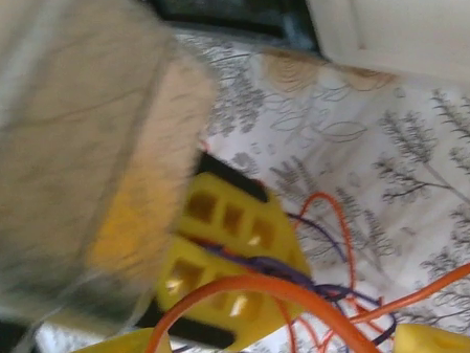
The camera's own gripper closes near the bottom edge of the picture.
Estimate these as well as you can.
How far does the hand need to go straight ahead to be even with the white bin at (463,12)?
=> That'd be 35 mm.
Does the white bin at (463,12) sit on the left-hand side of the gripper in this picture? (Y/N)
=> N
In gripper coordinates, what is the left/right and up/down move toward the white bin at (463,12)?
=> It's 43 mm to the right and 69 mm up.
